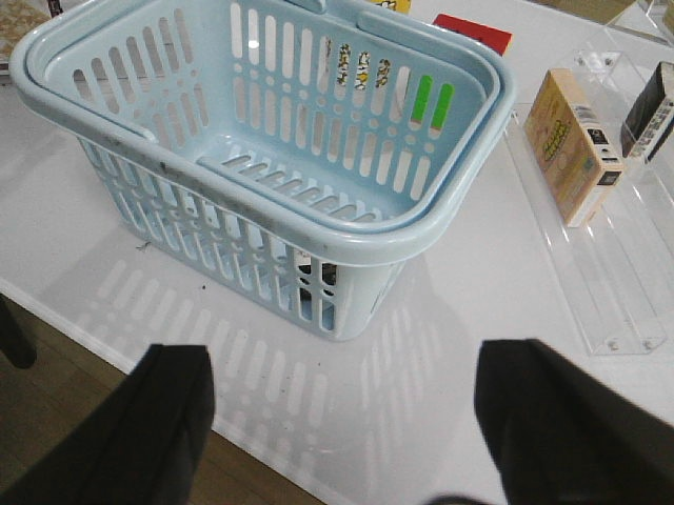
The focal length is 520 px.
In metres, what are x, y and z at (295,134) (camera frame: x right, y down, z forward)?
(-0.039, -0.109, 0.533)

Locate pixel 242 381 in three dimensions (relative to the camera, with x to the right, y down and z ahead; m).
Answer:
(-0.073, 0.113, 0.414)

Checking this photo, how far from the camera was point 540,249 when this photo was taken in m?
0.516

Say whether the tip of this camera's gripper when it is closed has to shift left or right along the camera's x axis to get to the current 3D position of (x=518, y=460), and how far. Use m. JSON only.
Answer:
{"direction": "right", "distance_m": 0.033}

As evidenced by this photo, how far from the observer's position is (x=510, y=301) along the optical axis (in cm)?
47.7

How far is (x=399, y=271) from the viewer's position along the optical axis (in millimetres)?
472

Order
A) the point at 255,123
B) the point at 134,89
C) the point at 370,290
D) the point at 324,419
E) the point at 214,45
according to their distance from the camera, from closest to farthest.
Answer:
the point at 370,290 → the point at 324,419 → the point at 134,89 → the point at 214,45 → the point at 255,123

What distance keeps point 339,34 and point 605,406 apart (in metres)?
0.403

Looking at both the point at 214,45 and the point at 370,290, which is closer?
the point at 370,290

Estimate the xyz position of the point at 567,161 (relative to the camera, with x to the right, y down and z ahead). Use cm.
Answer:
(23.3, -7.9, 52.2)

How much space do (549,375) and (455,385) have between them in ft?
1.150

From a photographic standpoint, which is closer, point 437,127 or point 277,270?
point 277,270

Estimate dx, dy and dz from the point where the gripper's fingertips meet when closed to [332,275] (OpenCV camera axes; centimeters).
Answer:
(-0.4, -0.8, 24.1)

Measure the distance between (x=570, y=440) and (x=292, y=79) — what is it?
0.450m

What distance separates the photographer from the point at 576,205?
0.508 meters

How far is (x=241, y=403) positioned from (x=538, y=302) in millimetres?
279

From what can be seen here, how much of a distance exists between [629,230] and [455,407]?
28.1 centimetres

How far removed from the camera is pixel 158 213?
0.416 meters

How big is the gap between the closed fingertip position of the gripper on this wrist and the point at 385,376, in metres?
0.321

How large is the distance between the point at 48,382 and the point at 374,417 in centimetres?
101.2

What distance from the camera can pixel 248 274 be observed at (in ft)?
1.421

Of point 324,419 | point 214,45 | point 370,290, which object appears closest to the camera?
point 370,290

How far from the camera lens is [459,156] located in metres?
0.317

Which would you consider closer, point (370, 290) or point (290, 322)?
point (370, 290)

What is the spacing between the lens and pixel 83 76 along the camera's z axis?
1.335 ft

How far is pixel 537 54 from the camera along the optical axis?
2.391ft

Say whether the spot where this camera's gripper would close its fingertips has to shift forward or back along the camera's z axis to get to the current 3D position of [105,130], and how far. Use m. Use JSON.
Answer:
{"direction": "forward", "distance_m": 0.201}
